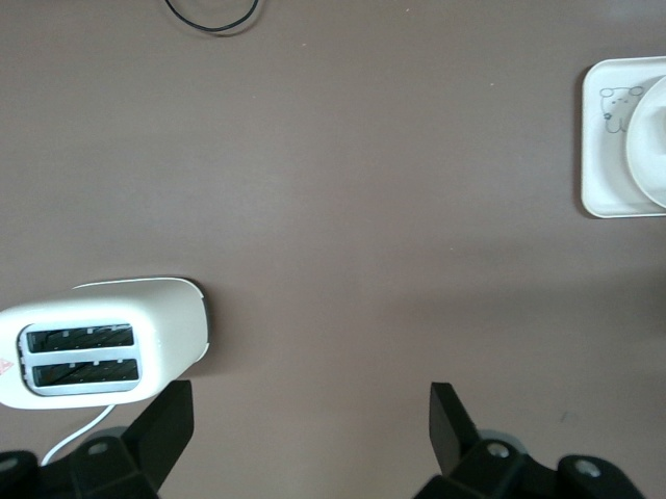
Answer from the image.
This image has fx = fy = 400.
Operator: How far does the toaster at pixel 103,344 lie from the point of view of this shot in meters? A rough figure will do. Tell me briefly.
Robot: Somewhere near 0.50 meters.
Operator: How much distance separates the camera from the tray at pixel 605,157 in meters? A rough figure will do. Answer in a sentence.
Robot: I'd say 0.58 meters.
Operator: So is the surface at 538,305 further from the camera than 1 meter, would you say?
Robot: no
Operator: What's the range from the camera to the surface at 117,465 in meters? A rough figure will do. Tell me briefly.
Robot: Looks like 0.10 meters.
